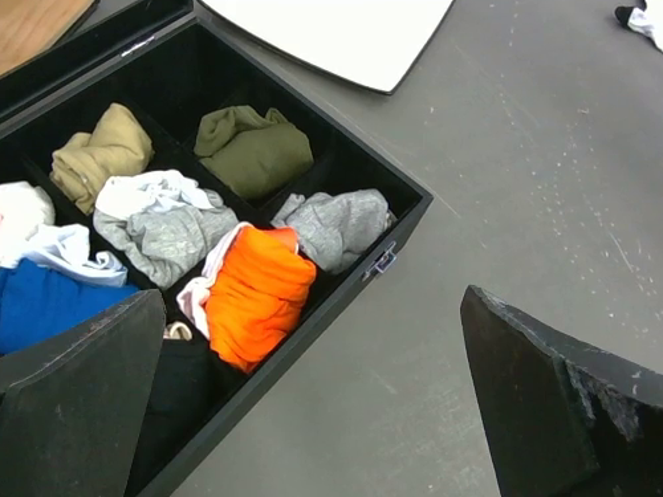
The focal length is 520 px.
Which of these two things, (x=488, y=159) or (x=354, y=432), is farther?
(x=488, y=159)

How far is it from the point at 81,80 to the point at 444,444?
366 mm

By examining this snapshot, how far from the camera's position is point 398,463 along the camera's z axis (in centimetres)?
35.2

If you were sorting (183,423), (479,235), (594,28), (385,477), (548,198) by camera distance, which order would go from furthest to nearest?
1. (594,28)
2. (548,198)
3. (479,235)
4. (385,477)
5. (183,423)

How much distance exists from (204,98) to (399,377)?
0.918ft

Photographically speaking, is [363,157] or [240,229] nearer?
[240,229]

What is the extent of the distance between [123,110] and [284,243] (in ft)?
0.56

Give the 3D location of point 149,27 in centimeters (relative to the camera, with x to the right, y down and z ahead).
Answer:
(-14.1, -17.1, 38.8)

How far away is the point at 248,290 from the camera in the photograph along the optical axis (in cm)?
32.3

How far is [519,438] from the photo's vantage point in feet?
0.36

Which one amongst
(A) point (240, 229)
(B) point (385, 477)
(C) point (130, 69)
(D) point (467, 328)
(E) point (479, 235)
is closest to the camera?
(D) point (467, 328)

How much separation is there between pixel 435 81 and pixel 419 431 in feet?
1.09

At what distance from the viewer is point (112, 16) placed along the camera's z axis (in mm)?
369

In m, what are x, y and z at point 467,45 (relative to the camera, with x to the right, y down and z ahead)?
(0.143, -0.214, 0.545)

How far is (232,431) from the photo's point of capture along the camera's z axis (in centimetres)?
34.4

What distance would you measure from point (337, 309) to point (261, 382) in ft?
0.25

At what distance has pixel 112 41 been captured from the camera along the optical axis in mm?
374

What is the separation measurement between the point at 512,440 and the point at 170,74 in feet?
1.27

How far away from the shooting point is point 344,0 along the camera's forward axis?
532mm

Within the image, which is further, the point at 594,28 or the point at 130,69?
the point at 594,28

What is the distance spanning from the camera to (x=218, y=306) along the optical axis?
0.32m

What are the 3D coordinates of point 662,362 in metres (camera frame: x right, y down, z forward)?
(0.257, 0.089, 0.415)

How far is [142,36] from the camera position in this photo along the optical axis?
38.3 cm
